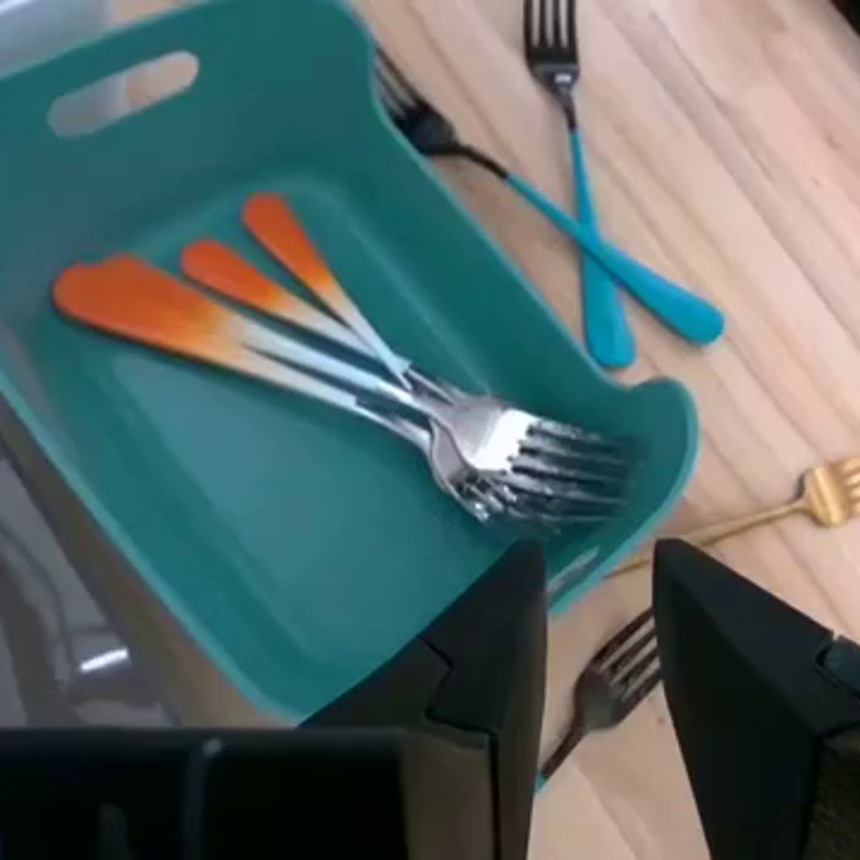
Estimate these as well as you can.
Suppose a robot drags the gold fork at (846, 486) a little to the left. Relative to the image, is that away from the centre or toward the centre?
=> Toward the centre
Is the statement 'the gold fork at (846, 486) is to the left of the gripper, as the camera sees it' false or true?
=> False
Would the centre of the photo get closer to the teal tray at (273, 512) if the teal tray at (273, 512) were nudged slightly leftward?
=> No
